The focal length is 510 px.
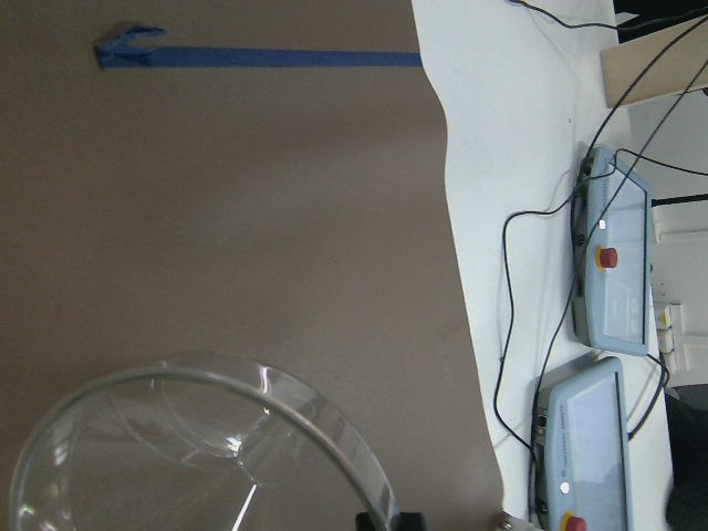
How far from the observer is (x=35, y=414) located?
20.5cm

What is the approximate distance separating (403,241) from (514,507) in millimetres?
434

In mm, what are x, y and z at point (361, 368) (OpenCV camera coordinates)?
(4, 63, 320)

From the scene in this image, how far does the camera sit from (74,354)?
8.46 inches

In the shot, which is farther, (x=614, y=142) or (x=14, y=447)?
(x=614, y=142)

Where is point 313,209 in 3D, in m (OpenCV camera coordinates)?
(-0.023, -0.034, 0.299)

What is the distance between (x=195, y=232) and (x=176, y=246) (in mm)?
12

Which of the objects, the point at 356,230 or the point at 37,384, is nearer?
the point at 37,384

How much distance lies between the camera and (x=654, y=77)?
0.763 meters

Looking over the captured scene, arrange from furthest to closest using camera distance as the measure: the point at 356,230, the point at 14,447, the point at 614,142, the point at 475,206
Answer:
1. the point at 614,142
2. the point at 475,206
3. the point at 356,230
4. the point at 14,447

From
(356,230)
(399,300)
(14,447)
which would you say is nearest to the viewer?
(14,447)

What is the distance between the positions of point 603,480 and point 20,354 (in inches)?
29.34

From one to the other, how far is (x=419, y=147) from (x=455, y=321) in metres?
0.128

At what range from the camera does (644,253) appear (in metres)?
0.818

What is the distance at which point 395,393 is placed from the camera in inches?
13.33

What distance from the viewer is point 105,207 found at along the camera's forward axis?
22.4 centimetres

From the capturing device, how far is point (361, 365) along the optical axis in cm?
32.0

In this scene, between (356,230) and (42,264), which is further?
(356,230)

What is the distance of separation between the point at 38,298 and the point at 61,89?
8.7 cm

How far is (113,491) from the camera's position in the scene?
8.32 inches

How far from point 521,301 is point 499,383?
107 millimetres

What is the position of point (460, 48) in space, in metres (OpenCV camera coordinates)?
(0.119, -0.244, 0.571)

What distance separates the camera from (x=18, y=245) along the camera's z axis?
202 millimetres
